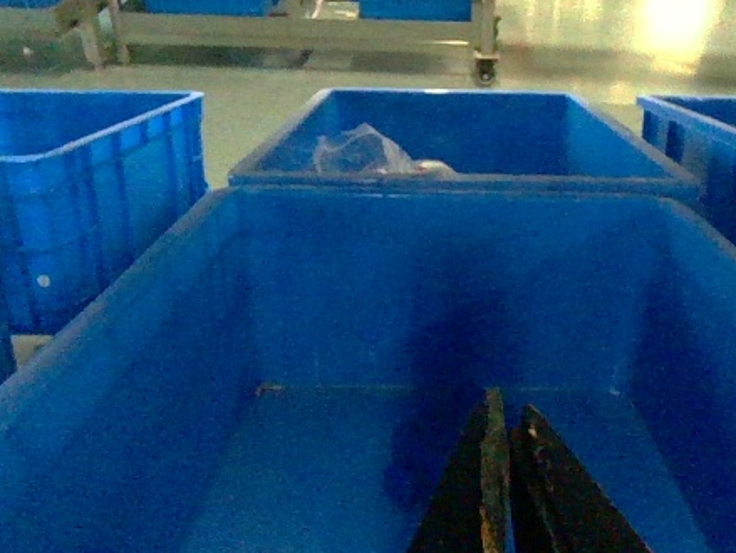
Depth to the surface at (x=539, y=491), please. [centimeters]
7.7 centimeters
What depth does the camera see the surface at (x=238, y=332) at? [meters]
0.483 meters
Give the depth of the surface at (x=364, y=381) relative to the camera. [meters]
0.525 meters
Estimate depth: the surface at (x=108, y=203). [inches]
27.1 inches
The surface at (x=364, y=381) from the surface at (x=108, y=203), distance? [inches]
13.2 inches
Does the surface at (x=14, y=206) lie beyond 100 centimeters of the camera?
No
